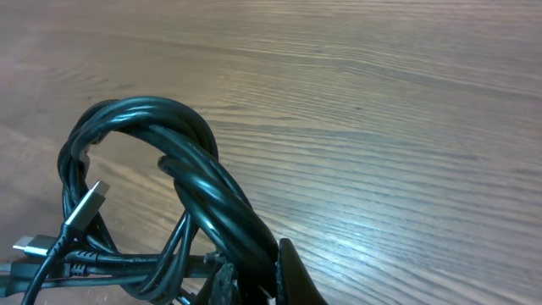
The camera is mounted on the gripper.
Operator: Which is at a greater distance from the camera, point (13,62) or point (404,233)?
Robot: point (13,62)
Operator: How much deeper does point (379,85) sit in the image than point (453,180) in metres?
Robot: around 0.065 m
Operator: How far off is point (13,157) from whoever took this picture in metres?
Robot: around 0.389 m
